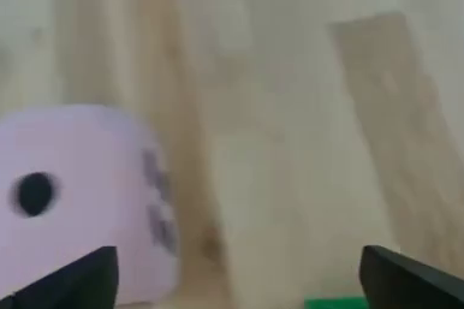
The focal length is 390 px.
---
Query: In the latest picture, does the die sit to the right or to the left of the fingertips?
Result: left
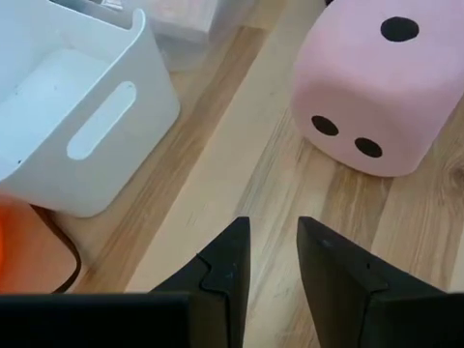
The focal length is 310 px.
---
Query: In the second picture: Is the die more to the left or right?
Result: right
